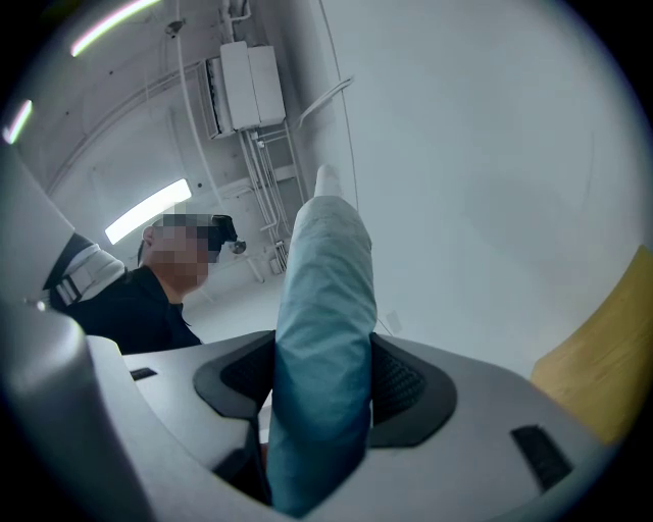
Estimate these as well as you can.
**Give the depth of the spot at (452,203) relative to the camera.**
~53.9 cm.

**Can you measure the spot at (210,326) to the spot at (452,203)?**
~255.2 cm.

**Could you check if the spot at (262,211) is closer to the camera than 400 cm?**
Yes.

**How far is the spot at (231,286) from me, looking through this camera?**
~207.2 cm.

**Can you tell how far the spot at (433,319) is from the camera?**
~87.2 cm.

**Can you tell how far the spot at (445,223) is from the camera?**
~61.2 cm.

